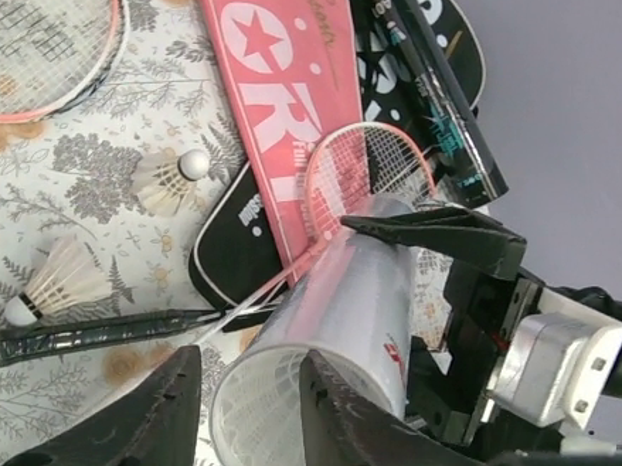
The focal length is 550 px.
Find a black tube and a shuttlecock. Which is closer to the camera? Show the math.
Black tube: at (438, 101), depth ≈ 76.0 cm
Shuttlecock: at (163, 174), depth ≈ 52.2 cm
Comparison: 52.2 < 76.0
Closer to the camera: shuttlecock
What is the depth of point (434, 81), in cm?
75.6
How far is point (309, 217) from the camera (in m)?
0.631
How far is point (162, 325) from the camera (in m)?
0.501
